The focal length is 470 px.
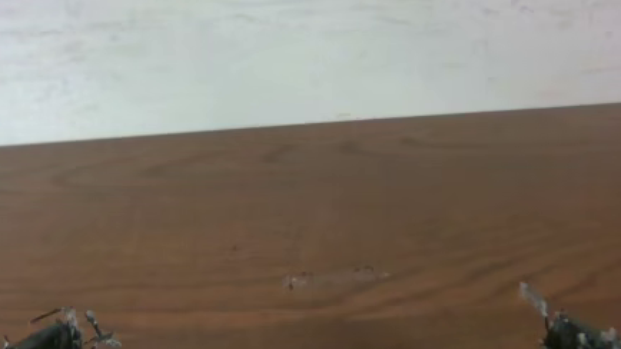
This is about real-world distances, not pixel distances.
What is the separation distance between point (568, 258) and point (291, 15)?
393mm

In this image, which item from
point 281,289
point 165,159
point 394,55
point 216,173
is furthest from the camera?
point 394,55

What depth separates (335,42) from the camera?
1.898ft

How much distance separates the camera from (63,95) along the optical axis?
0.578 m

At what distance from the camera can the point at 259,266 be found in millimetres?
374

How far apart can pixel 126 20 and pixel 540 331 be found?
523 millimetres

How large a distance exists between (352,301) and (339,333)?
0.108 ft

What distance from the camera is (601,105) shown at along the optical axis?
2.131ft

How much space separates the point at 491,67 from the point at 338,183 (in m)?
0.283

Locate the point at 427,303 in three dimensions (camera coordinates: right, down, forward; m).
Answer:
(0.084, 0.094, 0.333)

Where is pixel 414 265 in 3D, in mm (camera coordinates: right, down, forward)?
(83, 73, 370)

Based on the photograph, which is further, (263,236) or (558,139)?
(558,139)

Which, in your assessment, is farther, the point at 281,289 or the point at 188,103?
the point at 188,103

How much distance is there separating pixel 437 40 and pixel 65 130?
0.491 meters

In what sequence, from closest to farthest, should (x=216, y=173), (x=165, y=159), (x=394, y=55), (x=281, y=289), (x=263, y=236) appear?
(x=281, y=289) → (x=263, y=236) → (x=216, y=173) → (x=165, y=159) → (x=394, y=55)

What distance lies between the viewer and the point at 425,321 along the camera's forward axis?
318 millimetres

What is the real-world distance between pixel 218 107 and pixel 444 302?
390 millimetres

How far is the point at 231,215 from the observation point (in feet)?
1.446

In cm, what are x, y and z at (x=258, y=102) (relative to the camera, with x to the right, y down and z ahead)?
(-6.8, -9.3, 60.6)

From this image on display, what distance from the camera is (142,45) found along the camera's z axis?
0.560 meters

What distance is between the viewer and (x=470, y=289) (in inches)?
13.53

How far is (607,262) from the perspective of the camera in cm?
36.6

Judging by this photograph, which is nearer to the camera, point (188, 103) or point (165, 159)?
point (165, 159)
